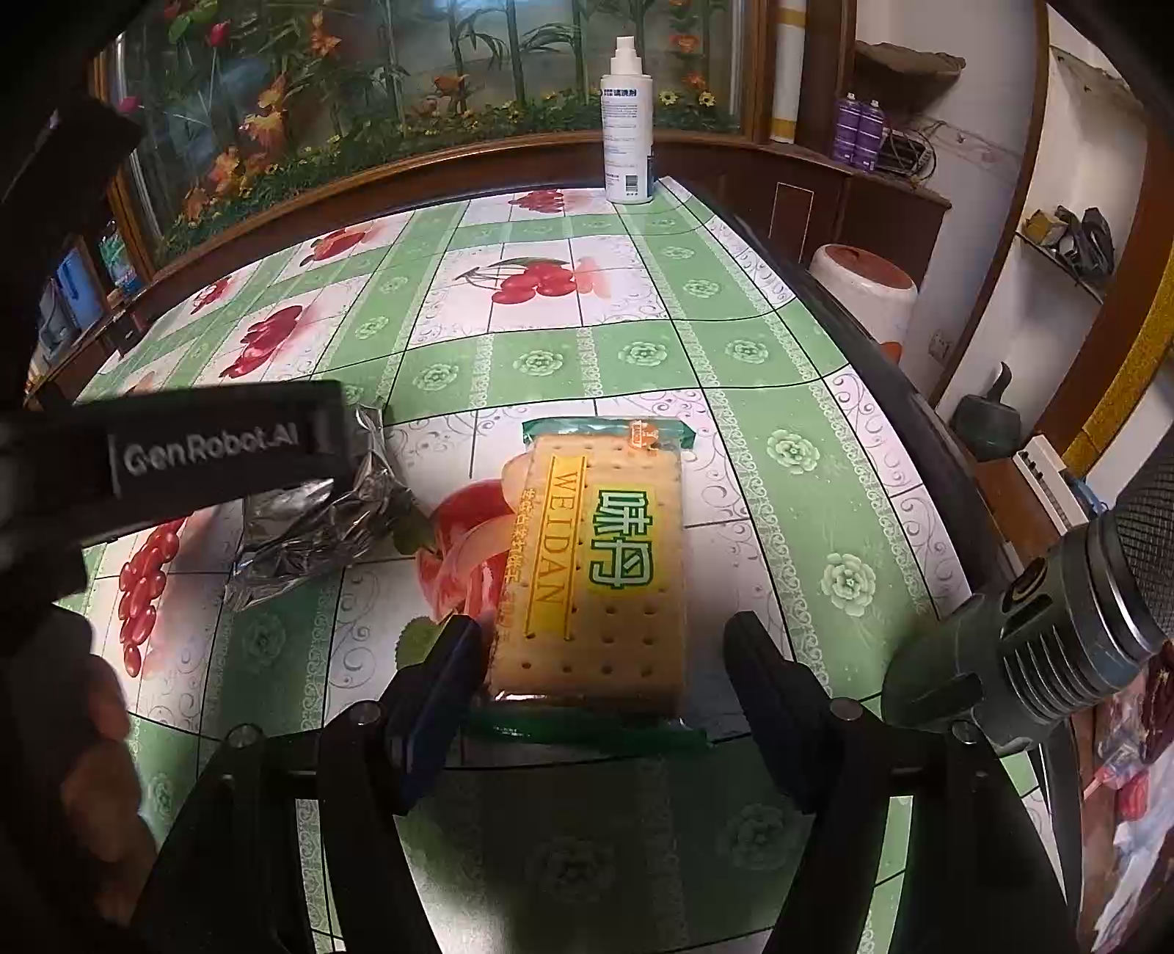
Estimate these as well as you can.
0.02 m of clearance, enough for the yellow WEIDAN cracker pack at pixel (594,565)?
Nope
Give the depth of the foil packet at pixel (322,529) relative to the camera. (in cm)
12.3 cm
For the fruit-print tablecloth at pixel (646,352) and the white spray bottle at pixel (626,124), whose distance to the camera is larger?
The white spray bottle
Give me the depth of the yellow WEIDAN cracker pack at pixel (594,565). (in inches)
4.9 in
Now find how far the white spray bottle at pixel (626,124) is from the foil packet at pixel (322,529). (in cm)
38.7 cm
